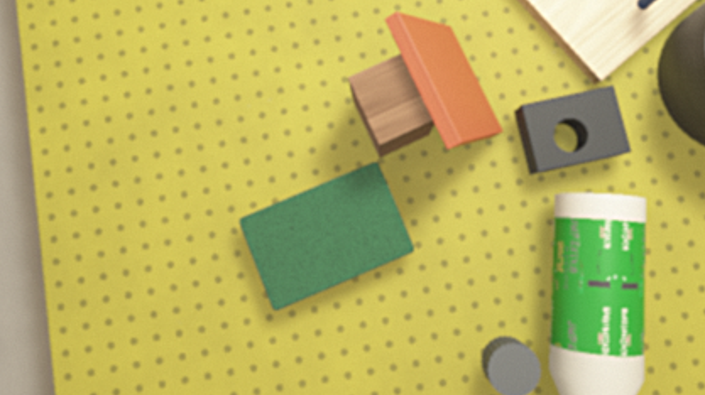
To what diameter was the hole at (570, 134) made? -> Approx. 0.023 metres.
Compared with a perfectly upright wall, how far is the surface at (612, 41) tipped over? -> Approx. 90°.
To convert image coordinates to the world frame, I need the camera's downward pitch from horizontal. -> Approx. 86°.
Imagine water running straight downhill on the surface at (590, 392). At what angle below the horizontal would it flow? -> Approx. 35°.
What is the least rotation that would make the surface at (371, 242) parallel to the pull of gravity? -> Approx. 90°.
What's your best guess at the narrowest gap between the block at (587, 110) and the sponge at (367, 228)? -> Approx. 0.094 metres.
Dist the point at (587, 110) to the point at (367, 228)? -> Approx. 0.166 metres.
